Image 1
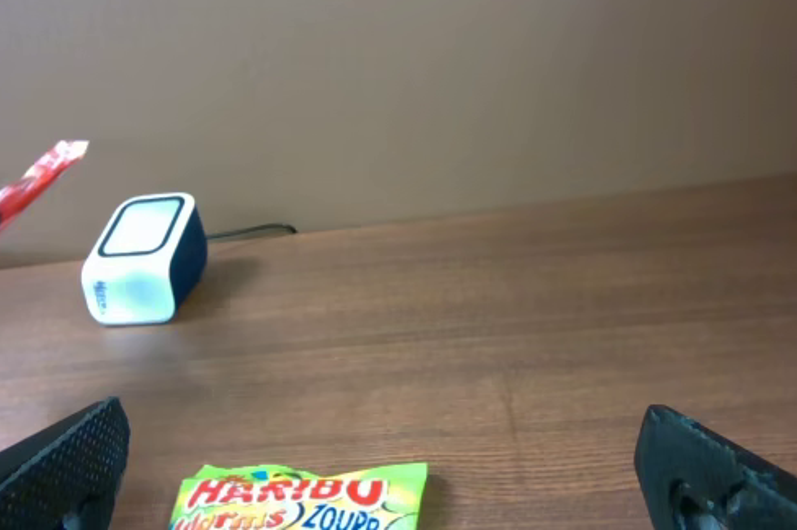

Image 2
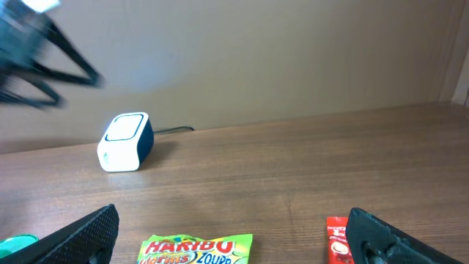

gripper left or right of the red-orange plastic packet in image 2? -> left
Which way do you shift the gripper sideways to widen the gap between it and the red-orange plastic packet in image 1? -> right
